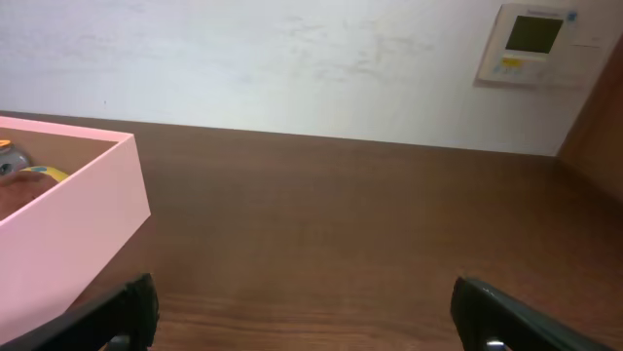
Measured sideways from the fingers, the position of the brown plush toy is 0.224 m to the left.
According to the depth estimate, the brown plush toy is 0.246 m from the camera.
